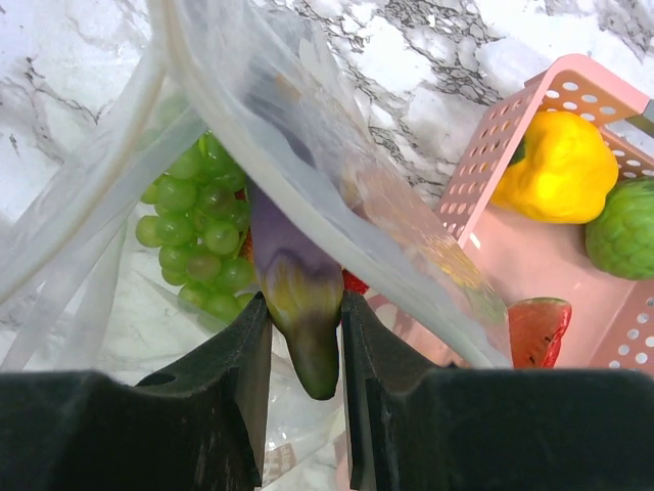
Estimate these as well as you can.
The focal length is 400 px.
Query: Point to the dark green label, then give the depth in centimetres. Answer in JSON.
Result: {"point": null, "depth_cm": null}
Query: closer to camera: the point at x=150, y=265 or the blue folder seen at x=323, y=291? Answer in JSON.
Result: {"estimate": null}
Query: For the dark purple eggplant seen at x=297, y=277 and the point at x=86, y=317, which is farther from the camera? Answer in JSON.
Result: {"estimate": "point at x=86, y=317"}
Query: Give me the depth of the yellow pepper-like fruit seen at x=558, y=168. Report lengths in centimetres. Answer in JSON.
Result: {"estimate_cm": 24.4}
